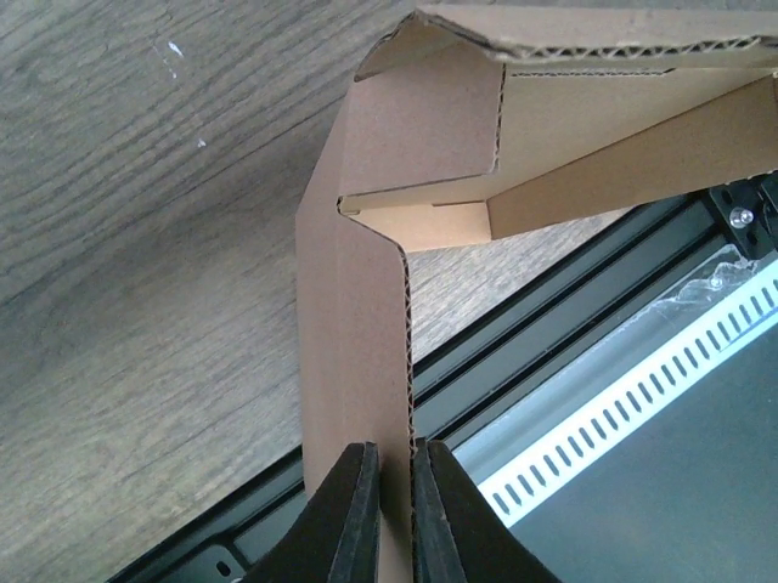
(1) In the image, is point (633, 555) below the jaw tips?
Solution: Yes.
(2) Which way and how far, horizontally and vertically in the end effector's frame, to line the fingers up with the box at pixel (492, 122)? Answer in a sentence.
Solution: The in-plane displacement from the gripper axis to the box at pixel (492, 122) amounts to 1.6 cm to the right and 6.4 cm up.
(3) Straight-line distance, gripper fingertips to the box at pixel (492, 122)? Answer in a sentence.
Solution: The box at pixel (492, 122) lies roughly 6.8 cm from the fingertips.
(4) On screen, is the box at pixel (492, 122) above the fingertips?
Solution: Yes.
